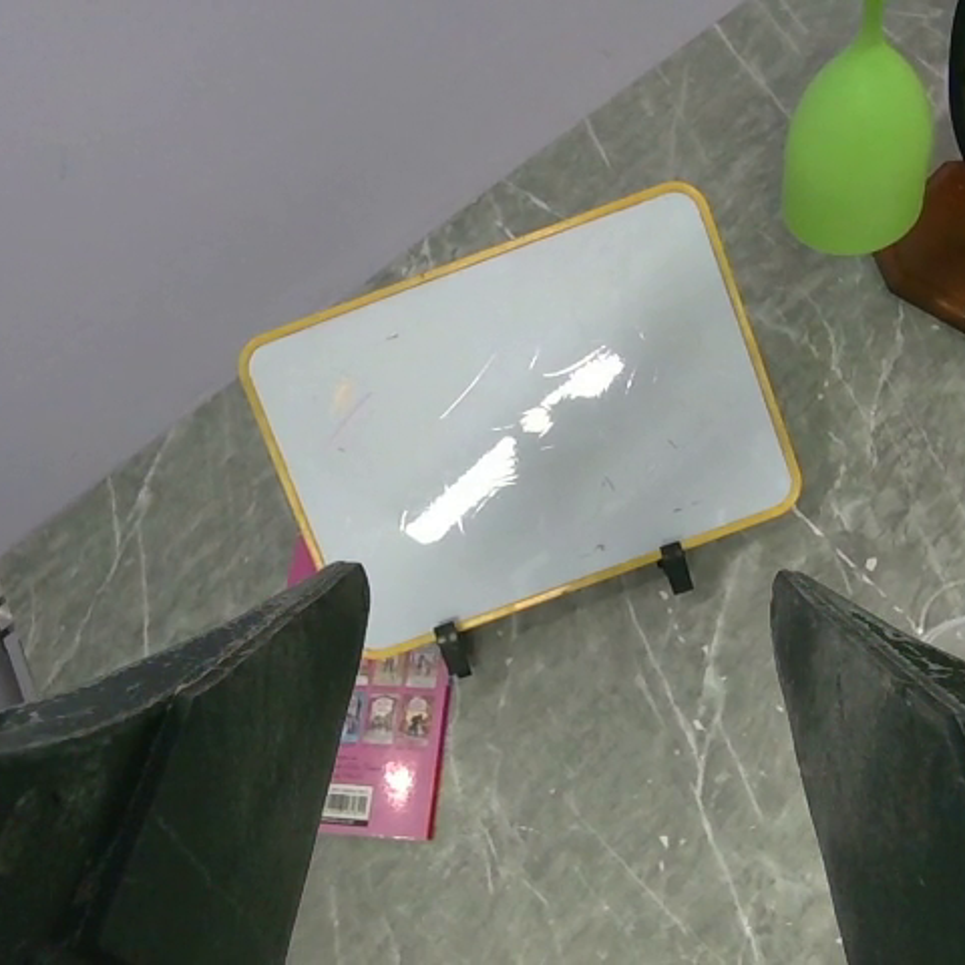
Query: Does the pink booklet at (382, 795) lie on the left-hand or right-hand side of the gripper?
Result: left
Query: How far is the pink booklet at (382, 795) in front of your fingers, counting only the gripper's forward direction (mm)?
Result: ~84 millimeters
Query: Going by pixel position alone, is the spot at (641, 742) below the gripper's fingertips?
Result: yes
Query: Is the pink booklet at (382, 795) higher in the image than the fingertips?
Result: no
